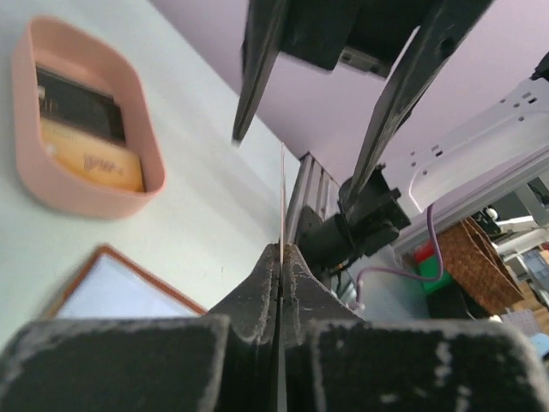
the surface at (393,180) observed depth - 17 inches
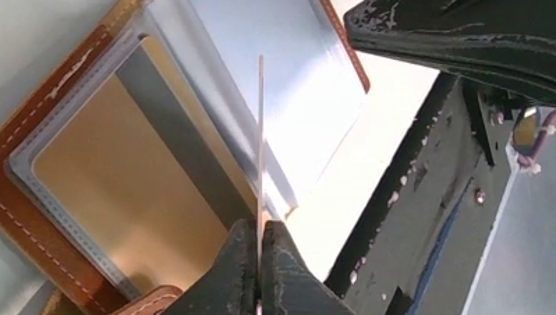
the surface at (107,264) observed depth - 6 inches
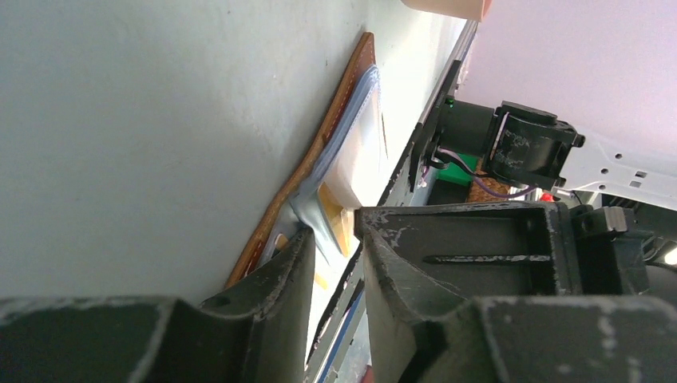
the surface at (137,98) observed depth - 2 inches
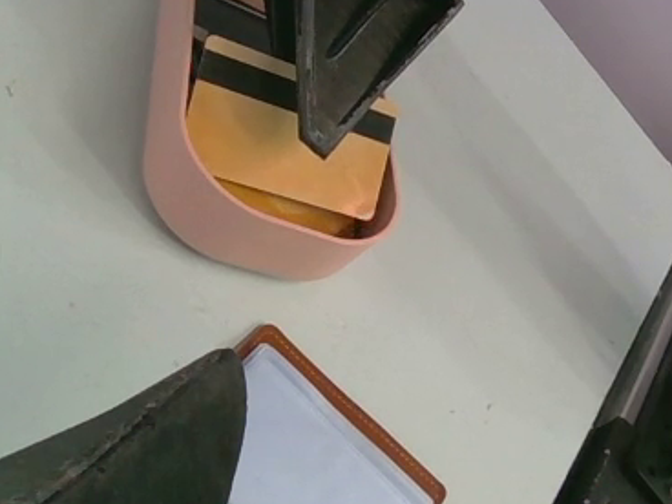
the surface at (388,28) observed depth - 12 inches
